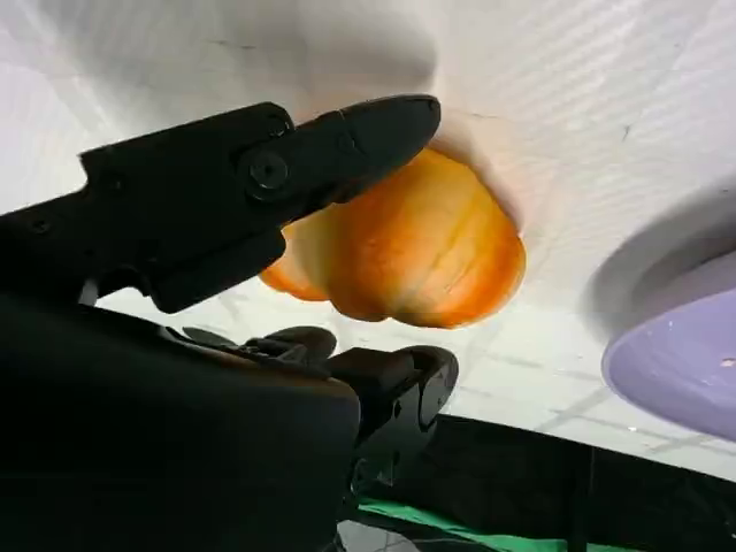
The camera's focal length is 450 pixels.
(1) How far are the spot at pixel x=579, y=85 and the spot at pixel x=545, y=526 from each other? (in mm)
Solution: 630 mm
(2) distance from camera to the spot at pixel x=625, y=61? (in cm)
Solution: 9.6 cm
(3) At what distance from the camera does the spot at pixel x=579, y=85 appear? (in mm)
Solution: 104 mm
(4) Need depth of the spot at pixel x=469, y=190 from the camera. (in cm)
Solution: 12.4 cm
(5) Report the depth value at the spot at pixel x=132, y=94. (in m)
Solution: 0.144 m
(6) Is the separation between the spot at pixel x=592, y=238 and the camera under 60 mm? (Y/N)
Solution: N
